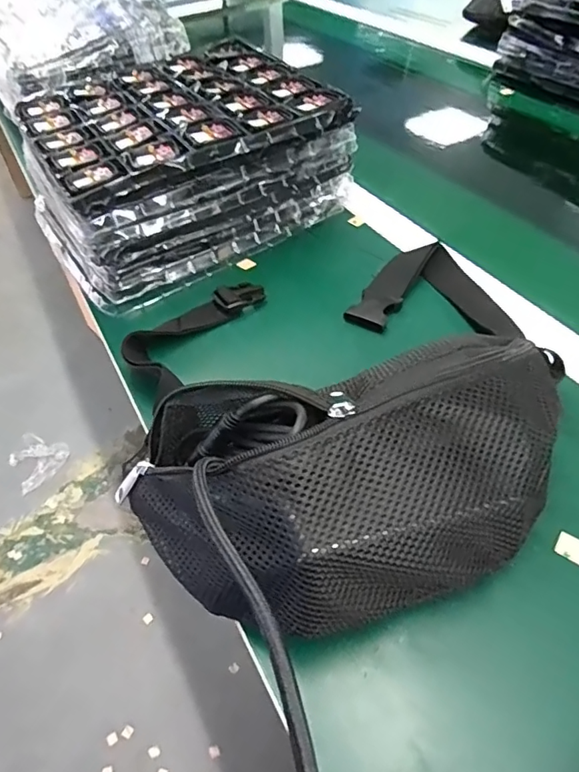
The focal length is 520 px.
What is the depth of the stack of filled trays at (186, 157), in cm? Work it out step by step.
Endpoints: (44, 231), (350, 97)
True size ≈ 36.2 cm
Apparent size = sqrt((350 - 44)^2 + (231 - 97)^2) = 334 px
Depth = focal length * true size / apparent size = 520 * 36.2 / 334 = 56.4 cm
